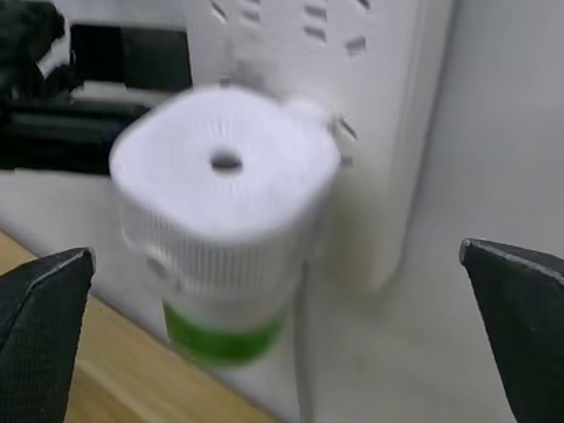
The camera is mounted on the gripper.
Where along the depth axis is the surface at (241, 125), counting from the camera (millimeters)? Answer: From the lens, the surface at (241, 125) is about 149 millimeters away.
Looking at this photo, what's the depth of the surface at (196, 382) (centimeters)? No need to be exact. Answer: The surface at (196, 382) appears at a camera distance of 40 centimeters.
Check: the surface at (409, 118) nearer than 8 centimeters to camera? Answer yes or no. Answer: No.
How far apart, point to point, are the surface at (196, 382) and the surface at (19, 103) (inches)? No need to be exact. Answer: Going straight from the surface at (196, 382) to the surface at (19, 103) covers 11 inches.
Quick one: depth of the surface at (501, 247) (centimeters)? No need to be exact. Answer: Seen from the camera, the surface at (501, 247) lies at a depth of 10 centimeters.
